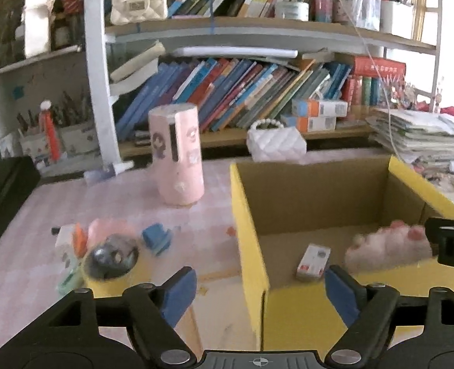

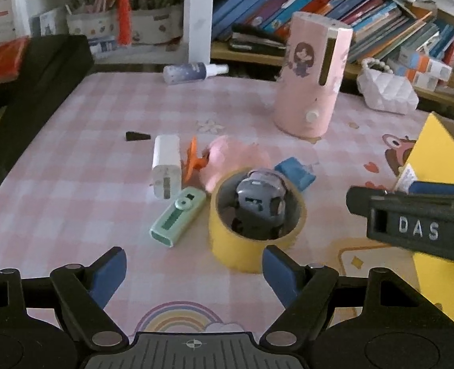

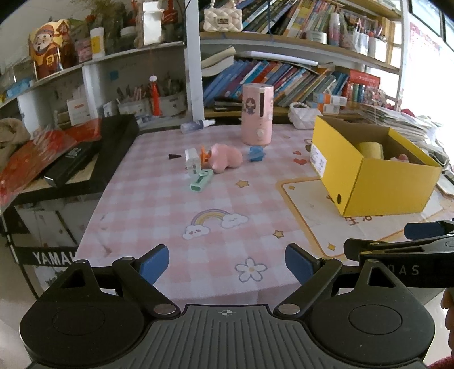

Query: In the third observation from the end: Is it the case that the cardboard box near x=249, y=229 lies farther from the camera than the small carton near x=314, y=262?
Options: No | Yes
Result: No
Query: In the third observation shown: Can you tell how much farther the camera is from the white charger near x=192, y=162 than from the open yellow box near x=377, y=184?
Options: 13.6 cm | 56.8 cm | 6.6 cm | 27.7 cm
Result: 13.6 cm
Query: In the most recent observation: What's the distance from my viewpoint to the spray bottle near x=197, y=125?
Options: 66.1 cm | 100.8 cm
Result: 66.1 cm
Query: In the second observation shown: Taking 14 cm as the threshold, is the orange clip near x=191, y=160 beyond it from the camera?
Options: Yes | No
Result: Yes
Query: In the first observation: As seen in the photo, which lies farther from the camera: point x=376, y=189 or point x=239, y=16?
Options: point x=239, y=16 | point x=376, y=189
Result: point x=239, y=16
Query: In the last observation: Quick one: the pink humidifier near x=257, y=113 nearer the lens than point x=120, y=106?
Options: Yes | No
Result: Yes
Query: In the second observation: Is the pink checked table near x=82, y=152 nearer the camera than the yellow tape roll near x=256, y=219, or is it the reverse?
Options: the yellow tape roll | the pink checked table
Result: the yellow tape roll
